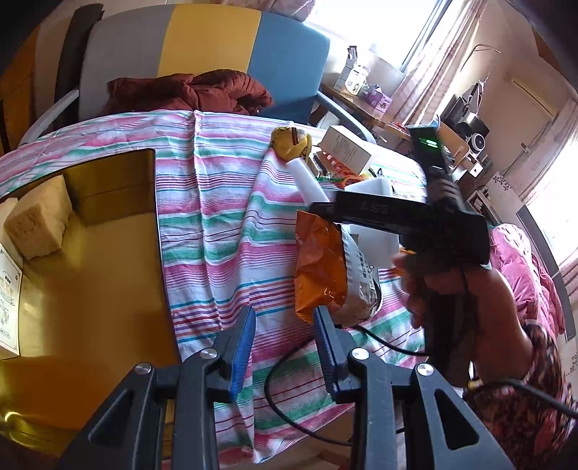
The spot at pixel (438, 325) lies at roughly 5.2 inches from the camera.
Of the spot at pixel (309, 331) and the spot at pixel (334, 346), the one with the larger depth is the spot at pixel (309, 331).
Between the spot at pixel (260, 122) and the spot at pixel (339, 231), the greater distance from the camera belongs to the spot at pixel (260, 122).
